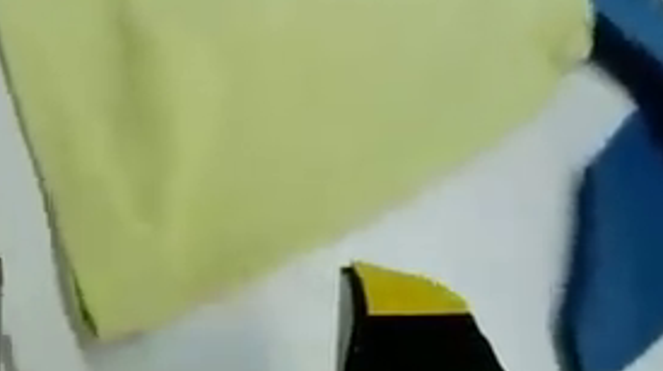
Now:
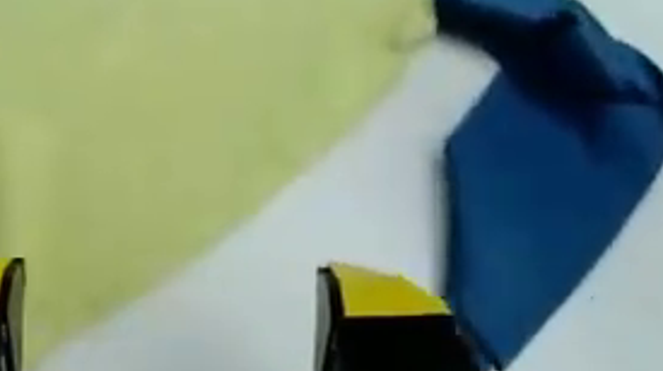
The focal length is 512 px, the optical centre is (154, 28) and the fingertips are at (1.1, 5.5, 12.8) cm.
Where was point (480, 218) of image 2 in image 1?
[603, 249]
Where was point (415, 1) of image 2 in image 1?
[576, 21]
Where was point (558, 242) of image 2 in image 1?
[656, 290]
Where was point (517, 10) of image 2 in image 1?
[660, 57]
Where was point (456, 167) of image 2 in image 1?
[591, 196]
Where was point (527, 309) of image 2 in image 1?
[620, 346]
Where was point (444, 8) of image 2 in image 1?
[601, 35]
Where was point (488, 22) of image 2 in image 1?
[635, 61]
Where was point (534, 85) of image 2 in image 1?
[662, 134]
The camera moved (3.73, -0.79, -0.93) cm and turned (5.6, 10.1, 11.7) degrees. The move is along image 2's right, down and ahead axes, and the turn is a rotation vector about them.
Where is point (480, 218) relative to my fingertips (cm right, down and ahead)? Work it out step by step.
Same point in image 1: (603, 249)
Lens distortion: too large to triangulate
Estimated depth ~ 15.7 cm
Right of the camera ~ 12.5 cm
Down from the camera ~ 7.2 cm
Offset = (right, down, depth) - fingertips = (12.5, 7.2, 15.7) - (1.1, 5.5, 12.8) = (11.4, 1.7, 2.9) cm
Between the fingers? no
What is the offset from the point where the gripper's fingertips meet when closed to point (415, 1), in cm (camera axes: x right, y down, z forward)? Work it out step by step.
Same point in image 1: (576, 21)
Lens distortion: too large to triangulate
Estimated depth ~ 23.6 cm
Right of the camera ~ 13.3 cm
Down from the camera ~ -1.4 cm
Offset = (right, down, depth) - fingertips = (13.3, -1.4, 23.6) - (1.1, 5.5, 12.8) = (12.2, -6.9, 10.8) cm
Between the fingers? no
